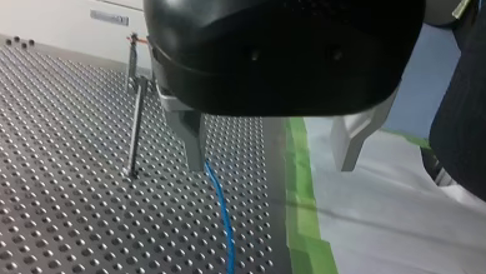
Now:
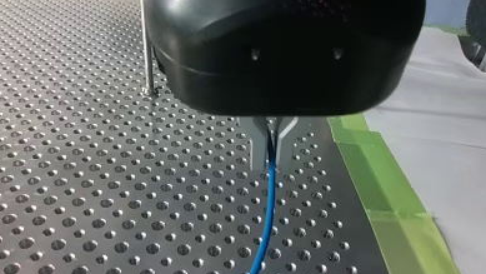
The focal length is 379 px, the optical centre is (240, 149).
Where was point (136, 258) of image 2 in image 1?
out of view
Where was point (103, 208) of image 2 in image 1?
out of view
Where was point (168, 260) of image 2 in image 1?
out of view
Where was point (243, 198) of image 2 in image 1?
out of view
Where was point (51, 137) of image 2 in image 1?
[31, 210]
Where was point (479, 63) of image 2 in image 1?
[435, 176]
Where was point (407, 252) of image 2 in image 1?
out of view
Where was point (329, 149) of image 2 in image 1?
[281, 254]
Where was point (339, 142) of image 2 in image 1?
[291, 247]
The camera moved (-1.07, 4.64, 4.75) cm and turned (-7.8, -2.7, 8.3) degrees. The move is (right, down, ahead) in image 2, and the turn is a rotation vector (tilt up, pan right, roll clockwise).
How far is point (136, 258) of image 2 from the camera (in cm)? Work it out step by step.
Same point in image 1: out of view, so can't triangulate
Depth by eye ≈ 24.2 cm
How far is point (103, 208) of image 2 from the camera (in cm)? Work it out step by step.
Same point in image 1: out of view, so can't triangulate
Depth by eye ≈ 27.3 cm
